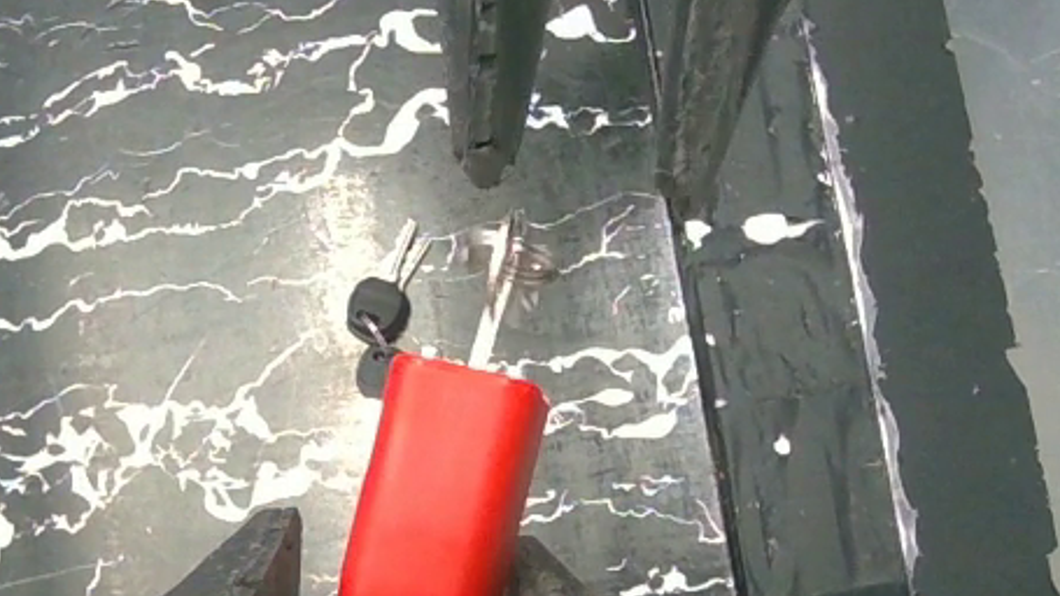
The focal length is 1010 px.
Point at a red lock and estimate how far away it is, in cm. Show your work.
Location: (427, 566)
Opposite edges: (365, 481), (521, 519)
Apparent size = sqrt((521 - 365)^2 + (519 - 481)^2) = 161 px
Actual size ≈ 1.8 cm
Depth = focal length * actual size / apparent size = 1010 * 1.8 / 161 = 11.3 cm
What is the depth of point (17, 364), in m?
0.462
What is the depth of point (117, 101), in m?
0.466
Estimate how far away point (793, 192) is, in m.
0.417
